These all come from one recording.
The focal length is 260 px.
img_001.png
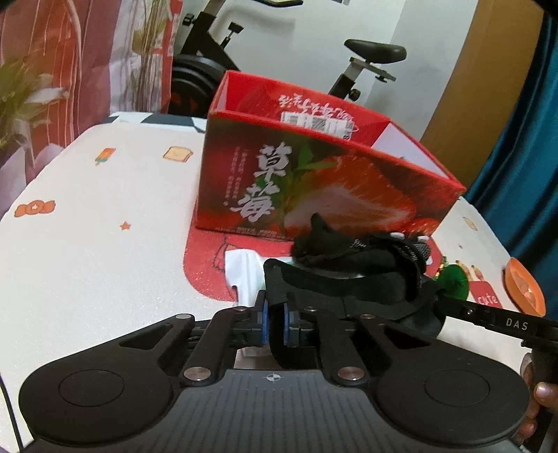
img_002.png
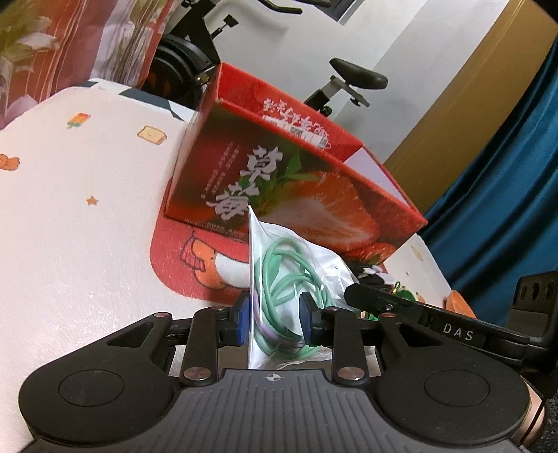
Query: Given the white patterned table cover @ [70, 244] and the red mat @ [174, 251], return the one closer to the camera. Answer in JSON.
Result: {"result": "white patterned table cover"}
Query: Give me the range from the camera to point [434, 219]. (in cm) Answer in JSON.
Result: {"result_cm": 96.9}
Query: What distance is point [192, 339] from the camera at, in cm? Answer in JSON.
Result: {"result_cm": 7.5}
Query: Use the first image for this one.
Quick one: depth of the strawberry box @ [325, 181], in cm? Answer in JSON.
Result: {"result_cm": 23.3}
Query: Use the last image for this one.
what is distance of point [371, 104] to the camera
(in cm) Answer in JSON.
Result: {"result_cm": 100.6}
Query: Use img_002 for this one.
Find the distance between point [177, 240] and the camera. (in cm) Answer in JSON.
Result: {"result_cm": 22.9}
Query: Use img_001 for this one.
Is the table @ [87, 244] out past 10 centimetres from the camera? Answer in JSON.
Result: {"result": true}
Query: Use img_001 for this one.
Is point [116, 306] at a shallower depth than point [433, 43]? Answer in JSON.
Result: {"result": true}
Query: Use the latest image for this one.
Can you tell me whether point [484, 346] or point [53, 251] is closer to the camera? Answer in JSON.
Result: {"result": "point [484, 346]"}
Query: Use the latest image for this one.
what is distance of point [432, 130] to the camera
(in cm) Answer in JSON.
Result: {"result_cm": 69.3}
